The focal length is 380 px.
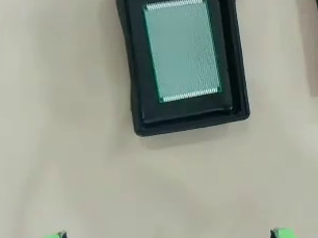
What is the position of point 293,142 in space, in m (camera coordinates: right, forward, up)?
(0.183, 0.486, -0.032)

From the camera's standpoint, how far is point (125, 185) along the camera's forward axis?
0.462 m

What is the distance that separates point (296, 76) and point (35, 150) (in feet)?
1.151

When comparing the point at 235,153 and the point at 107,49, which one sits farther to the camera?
the point at 235,153

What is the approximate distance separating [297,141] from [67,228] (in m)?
0.328

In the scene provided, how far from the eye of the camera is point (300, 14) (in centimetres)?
47.0

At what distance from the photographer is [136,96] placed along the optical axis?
0.426 meters

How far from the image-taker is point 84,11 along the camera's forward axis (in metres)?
0.434

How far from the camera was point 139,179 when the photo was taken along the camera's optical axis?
464 mm

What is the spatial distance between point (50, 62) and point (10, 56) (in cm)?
5.1

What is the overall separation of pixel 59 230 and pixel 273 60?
355mm

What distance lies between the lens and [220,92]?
46.3cm

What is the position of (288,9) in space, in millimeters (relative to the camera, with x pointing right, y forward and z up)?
(172, 467, 147)

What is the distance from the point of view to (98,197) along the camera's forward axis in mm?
459

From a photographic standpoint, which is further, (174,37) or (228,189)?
(228,189)

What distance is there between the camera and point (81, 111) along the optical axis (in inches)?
17.54

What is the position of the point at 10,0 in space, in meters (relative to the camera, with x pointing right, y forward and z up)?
(-0.182, 0.420, 0.145)

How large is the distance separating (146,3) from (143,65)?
0.077 metres

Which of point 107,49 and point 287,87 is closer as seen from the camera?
point 107,49

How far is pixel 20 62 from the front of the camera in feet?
1.411

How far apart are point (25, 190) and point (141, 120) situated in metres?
0.173
